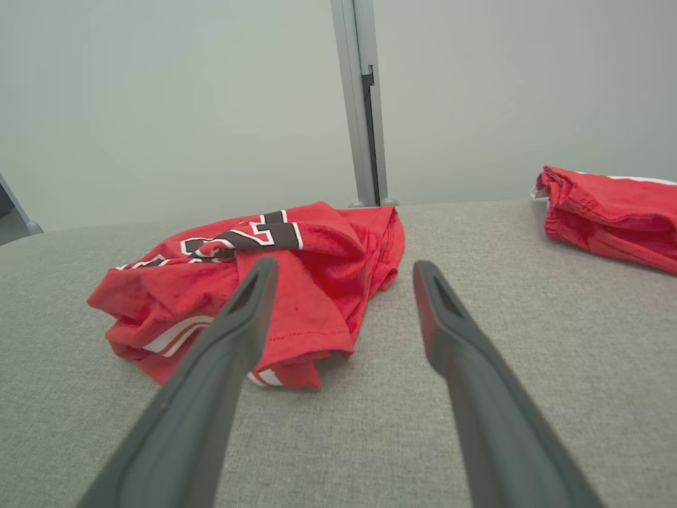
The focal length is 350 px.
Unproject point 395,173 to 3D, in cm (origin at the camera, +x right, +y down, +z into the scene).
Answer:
(11.4, -16.4, 69.0)

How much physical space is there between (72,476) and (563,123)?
749mm

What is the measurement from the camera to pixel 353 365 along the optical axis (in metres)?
0.217

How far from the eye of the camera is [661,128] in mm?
545

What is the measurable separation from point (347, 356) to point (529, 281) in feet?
0.494

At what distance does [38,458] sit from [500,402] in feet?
0.874

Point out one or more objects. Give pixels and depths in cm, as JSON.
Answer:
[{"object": "garment", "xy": [324, 268], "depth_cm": 23.9}]

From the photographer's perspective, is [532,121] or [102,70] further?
[102,70]

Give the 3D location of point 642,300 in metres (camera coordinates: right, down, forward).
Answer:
(0.208, 0.032, 0.225)

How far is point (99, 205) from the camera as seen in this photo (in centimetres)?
89.2

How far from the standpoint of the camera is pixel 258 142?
0.705m

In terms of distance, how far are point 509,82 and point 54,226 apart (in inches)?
46.32

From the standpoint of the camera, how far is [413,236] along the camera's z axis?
1.124 ft

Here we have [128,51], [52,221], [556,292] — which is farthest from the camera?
[52,221]

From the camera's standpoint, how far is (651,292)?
230 millimetres

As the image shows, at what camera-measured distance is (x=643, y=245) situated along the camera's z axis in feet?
0.814

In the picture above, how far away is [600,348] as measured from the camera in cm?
20.0

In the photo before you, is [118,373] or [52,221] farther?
[52,221]
